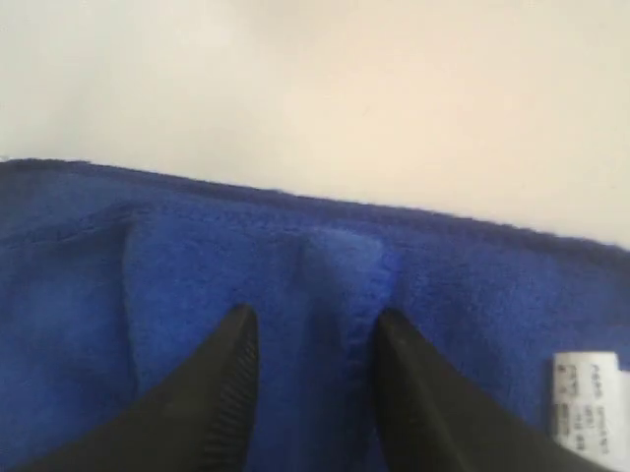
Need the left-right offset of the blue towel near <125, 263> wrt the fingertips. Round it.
Left by 6 cm.

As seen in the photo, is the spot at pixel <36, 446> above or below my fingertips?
Below.

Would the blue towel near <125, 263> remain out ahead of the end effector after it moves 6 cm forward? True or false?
False.

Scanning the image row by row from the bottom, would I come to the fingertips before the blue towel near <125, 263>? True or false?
True.

